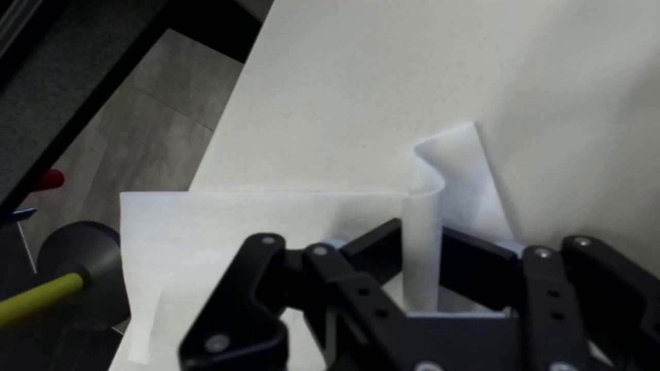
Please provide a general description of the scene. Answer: A black mechanical gripper is pinching a fold of a thin white sheet that lies on a pale, flat surface. The sheet extends past the edge of that surface on the left. Beyond the edge, a grey floor, a dark surface and a yellow-green rod attached to a dark, rounded object can be seen.
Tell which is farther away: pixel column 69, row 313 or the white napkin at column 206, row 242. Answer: Pixel column 69, row 313
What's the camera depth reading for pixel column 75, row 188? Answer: 49 inches
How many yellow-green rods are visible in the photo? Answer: One yellow-green rod.
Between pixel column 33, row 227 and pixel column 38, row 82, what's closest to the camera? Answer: Pixel column 38, row 82
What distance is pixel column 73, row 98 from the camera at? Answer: 9 inches
